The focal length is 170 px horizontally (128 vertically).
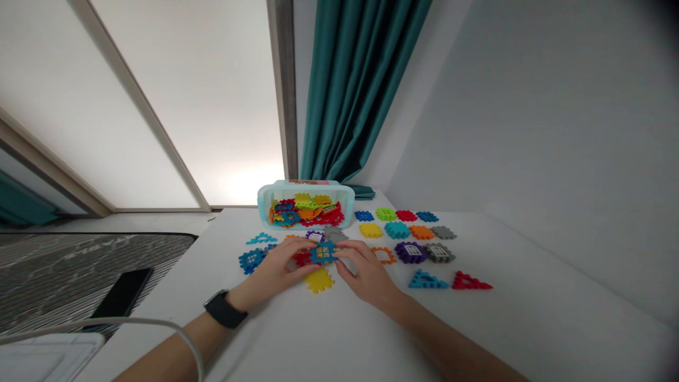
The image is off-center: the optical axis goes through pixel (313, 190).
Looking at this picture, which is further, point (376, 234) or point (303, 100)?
point (303, 100)

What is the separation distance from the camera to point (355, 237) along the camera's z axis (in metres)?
0.46

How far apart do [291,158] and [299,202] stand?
0.63 m

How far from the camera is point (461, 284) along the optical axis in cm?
33.6

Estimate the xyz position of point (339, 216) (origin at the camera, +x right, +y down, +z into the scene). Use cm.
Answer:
(7.5, 10.0, 48.1)

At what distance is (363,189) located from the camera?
120.7 centimetres

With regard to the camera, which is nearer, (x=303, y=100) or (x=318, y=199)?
(x=318, y=199)

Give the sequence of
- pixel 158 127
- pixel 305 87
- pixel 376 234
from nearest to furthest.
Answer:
pixel 376 234 → pixel 305 87 → pixel 158 127

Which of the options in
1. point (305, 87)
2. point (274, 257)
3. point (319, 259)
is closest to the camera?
point (274, 257)

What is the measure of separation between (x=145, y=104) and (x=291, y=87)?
76.3 cm

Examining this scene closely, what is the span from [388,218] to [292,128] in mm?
781

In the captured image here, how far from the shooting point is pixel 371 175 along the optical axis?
1.19m

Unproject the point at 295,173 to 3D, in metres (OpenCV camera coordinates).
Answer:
(-0.126, -0.150, 1.123)

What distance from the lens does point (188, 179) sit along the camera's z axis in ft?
4.18

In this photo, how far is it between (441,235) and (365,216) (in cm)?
21.0

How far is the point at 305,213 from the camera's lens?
1.676 feet

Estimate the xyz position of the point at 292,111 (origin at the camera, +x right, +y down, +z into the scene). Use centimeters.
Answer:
(-10.8, -53.6, 85.1)

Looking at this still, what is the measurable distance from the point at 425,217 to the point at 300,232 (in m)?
0.41

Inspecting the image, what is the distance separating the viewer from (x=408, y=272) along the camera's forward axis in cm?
36.1

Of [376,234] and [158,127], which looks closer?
[376,234]

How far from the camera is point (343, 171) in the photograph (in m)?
0.95

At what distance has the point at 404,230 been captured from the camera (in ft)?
1.48

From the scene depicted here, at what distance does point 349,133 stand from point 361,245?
2.496 feet
